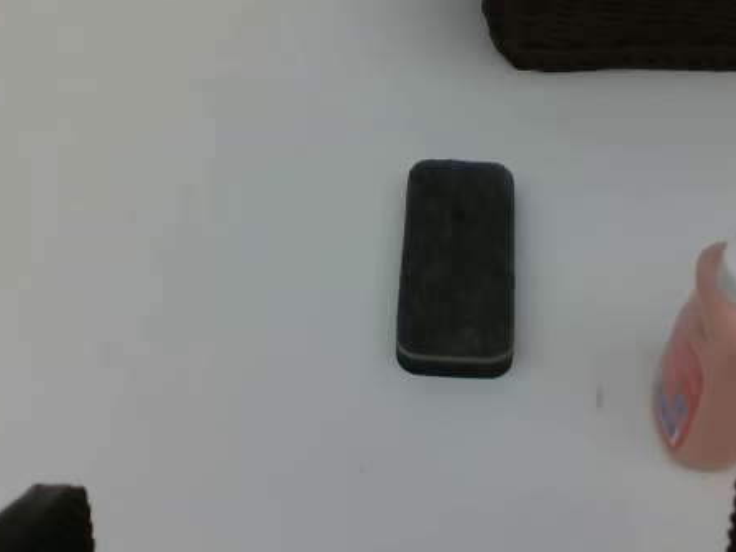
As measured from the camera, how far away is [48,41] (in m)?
0.481

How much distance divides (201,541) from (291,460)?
4.0 cm

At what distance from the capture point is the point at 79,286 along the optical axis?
39.6 centimetres

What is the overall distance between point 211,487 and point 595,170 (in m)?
0.204

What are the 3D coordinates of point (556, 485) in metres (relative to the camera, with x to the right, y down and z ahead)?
(0.063, 0.071, 0.339)

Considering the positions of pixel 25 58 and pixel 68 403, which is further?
pixel 25 58

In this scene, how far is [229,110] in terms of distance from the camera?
44.9 centimetres

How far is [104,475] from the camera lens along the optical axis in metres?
0.349

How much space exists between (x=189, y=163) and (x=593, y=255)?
17.5cm

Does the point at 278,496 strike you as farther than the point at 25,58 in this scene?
No

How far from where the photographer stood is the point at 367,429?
354mm

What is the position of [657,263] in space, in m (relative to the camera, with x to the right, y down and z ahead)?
(0.113, -0.005, 0.390)

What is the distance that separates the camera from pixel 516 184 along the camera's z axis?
0.418 meters

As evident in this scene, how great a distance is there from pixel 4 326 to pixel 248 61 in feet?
0.546

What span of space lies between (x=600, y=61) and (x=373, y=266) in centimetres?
14.9

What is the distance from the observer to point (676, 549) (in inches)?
12.80

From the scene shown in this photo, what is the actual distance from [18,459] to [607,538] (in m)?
0.203

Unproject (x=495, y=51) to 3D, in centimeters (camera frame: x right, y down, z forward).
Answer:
(6.0, -10.5, 46.6)

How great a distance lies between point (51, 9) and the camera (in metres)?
0.496

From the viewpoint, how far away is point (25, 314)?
0.390 metres

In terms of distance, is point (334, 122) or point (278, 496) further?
point (334, 122)
